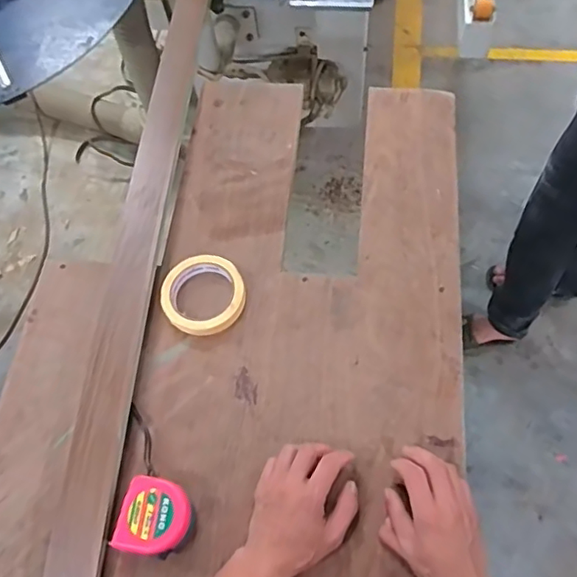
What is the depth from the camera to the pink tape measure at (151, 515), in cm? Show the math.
Edges: (167, 479), (142, 555)
Actual size across the view: about 8.4 cm
Apparent size = sqrt((167 - 142)^2 + (555 - 479)^2) = 80 px
Focal length: about 570 px
Distance from the camera = focal length * actual size / apparent size = 570 * 8.4 / 80 = 59.9 cm
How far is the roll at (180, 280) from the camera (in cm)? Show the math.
Edges: (160, 295), (246, 295)
Actual size across the view: about 10.9 cm
Apparent size = 246 - 160 = 86 px
Distance from the camera = focal length * actual size / apparent size = 570 * 10.9 / 86 = 72.2 cm
